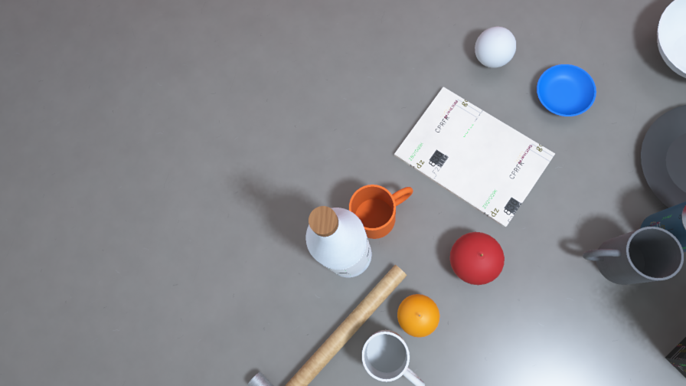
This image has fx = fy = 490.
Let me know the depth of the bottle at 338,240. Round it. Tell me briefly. 56 centimetres, roughly.
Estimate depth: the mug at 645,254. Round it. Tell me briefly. Maybe 74 centimetres.
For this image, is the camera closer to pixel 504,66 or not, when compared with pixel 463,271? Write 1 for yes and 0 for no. 0
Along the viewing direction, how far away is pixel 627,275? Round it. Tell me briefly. Approximately 68 centimetres.
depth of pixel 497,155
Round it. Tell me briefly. Approximately 80 centimetres.
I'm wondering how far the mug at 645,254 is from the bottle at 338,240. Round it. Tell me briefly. Straight line: 50 centimetres.
